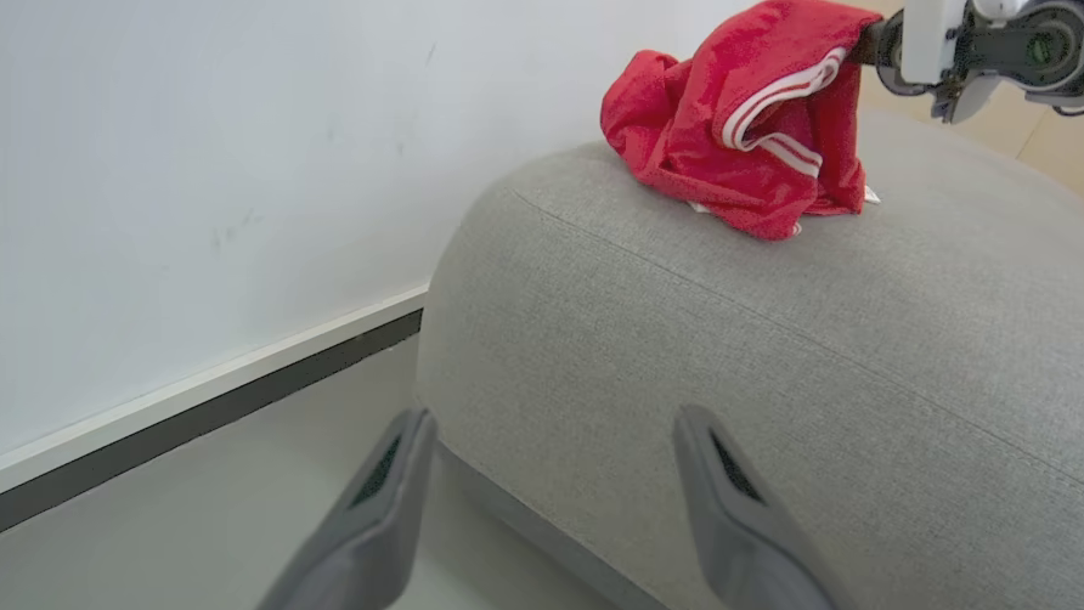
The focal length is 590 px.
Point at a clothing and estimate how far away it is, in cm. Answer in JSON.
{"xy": [729, 123], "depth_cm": 33.0}
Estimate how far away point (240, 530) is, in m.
0.511
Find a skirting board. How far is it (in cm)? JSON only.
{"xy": [216, 384], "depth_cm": 55.7}
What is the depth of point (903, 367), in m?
0.323
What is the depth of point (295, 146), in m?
0.514
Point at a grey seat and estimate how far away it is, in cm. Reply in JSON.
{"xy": [935, 362], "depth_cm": 32.3}
